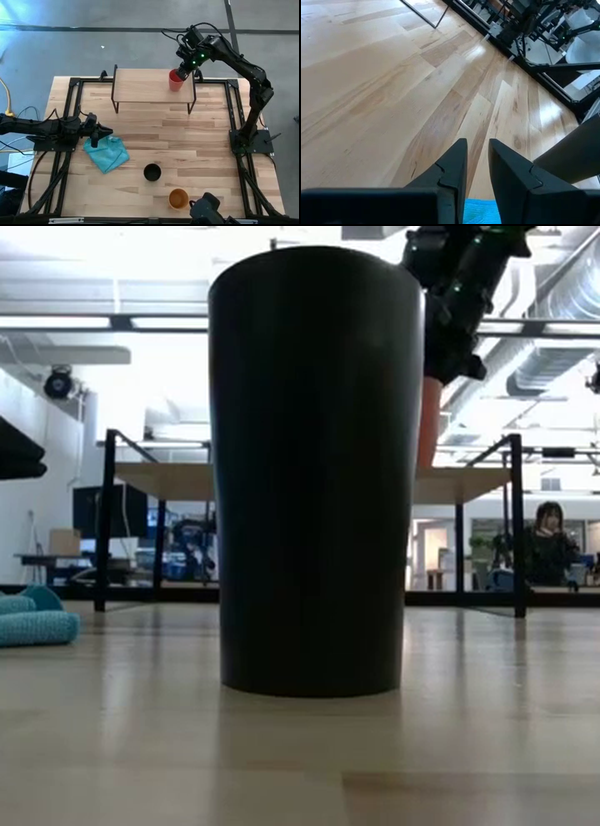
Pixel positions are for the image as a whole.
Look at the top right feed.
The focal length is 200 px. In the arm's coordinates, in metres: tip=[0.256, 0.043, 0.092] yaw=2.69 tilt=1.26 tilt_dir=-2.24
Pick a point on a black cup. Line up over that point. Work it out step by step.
Black cup: at (586, 152)
Where the gripper would land: (399, 219)
Error right in the image ≈ 0.214 m
Error up in the image ≈ 0.106 m
Image right, in the arm's axes = (cos(yaw), sin(yaw)) = (cos(2.69), sin(2.69)) = (-0.900, 0.436)
Image up, in the arm's axes = (-sin(yaw), cos(yaw)) = (-0.436, -0.900)
Move = error right * image right + error up * image up = 0.214 * (-0.900, 0.436) + 0.106 * (-0.436, -0.900) = (-0.239, -0.002) m
Goal = tip + move = (0.256, 0.043) + (-0.239, -0.002) = (0.017, 0.041) m
Distance to move = sqrt((-0.239)^2 + (-0.002)^2) = 0.239 m
Lined up to begin with (within 0.02 m)? 0.239 >= 0.02, so no
